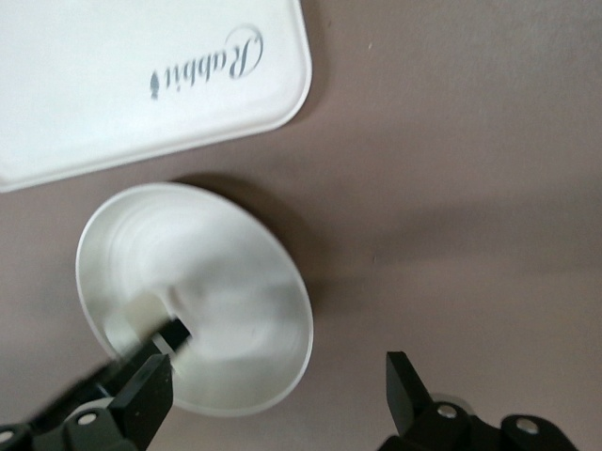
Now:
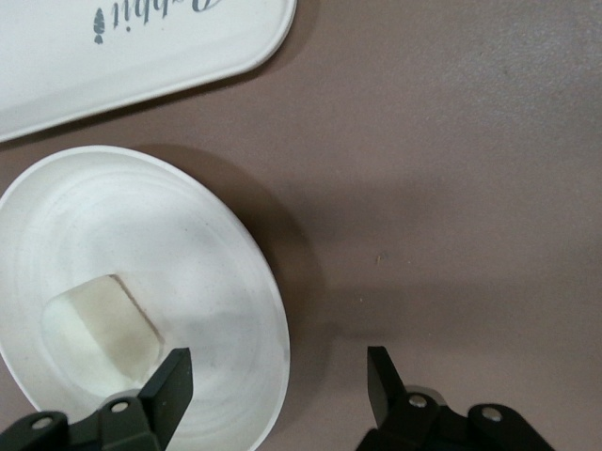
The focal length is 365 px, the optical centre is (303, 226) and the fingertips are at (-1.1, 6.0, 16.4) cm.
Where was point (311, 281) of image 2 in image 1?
[325, 277]
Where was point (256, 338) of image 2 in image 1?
[281, 326]
